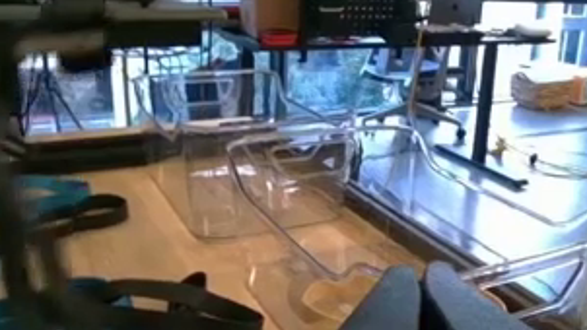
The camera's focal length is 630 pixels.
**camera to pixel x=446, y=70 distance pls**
I'd say 4.14 metres.

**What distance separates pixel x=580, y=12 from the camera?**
About 5.15 metres from the camera.

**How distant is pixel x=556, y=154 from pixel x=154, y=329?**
Close to 3.82 metres.

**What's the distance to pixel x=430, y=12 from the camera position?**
About 2.92 metres from the camera.

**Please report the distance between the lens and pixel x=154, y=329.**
It's about 0.40 metres away.

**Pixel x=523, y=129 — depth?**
Roughly 4.40 metres from the viewpoint.

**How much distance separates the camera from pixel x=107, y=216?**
It's about 0.60 metres away.

